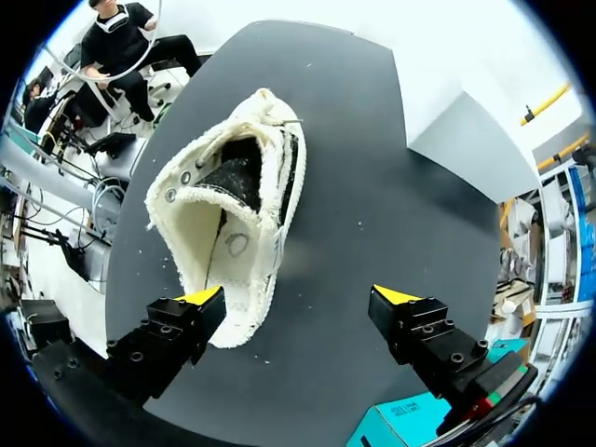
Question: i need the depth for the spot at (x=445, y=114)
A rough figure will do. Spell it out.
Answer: Sixteen centimetres

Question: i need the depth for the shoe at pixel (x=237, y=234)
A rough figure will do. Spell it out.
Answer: Nineteen centimetres

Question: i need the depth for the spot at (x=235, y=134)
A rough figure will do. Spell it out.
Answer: Fourteen centimetres

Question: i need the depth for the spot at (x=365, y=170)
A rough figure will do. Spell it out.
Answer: Twenty-four centimetres

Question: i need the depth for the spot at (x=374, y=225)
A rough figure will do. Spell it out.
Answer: Twenty-two centimetres

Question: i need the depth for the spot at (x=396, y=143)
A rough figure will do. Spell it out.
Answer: Twenty-five centimetres

